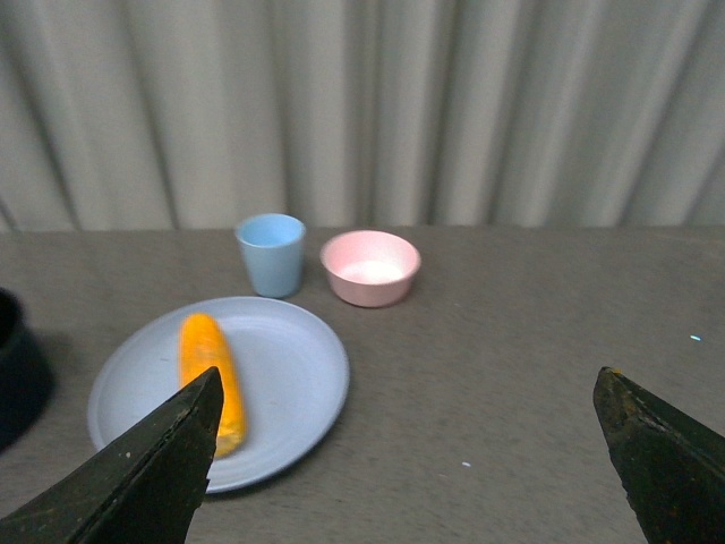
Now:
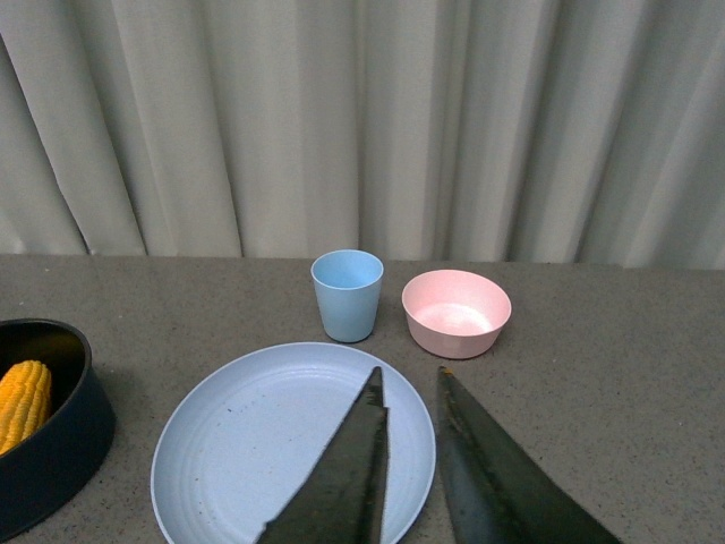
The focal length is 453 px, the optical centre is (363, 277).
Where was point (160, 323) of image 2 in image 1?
[94, 290]
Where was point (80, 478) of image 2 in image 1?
[22, 424]
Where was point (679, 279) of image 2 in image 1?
[569, 235]
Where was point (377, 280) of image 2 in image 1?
[299, 240]
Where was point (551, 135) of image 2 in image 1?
[455, 108]
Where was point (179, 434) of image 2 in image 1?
[116, 380]
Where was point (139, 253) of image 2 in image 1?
[70, 228]
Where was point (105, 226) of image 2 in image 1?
[31, 201]
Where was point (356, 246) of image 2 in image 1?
[282, 212]
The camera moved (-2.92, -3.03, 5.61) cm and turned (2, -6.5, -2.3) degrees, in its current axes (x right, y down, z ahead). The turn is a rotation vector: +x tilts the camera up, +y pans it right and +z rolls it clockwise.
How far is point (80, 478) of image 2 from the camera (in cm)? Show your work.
In image 1: (22, 424)
Lens distortion: small
Corrected for the turn = (22, 424) rotated by (-2, 6.5, 2.3) degrees = (88, 418)
Shift in y = 418 - 478 = -60 px
Pixels from centre = 418 - 277 = 141 px
Depth = (focal length * move down - pixels from centre * move ahead) / shift = (453 * (-3.03) - 141 * 5.61) / (-60) = (-1372.59 - 791.01) / (-60) = -2163.6 / (-60) = 36.1 cm
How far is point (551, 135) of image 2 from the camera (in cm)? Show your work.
In image 1: (455, 108)
Lens distortion: small
Corrected for the turn = (455, 108) rotated by (-2, 6.5, 2.3) degrees = (515, 126)
Shift in x = 515 - 551 = -36 px
Pixels from centre = 515 - 363 = 152 px
Depth = (focal length * move right - pixels from centre * move ahead) / shift = (453 * (-2.92) - 152 * 5.61) / (-36) = (-1322.76 - 852.72) / (-36) = -2175.48 / (-36) = 60.4 cm
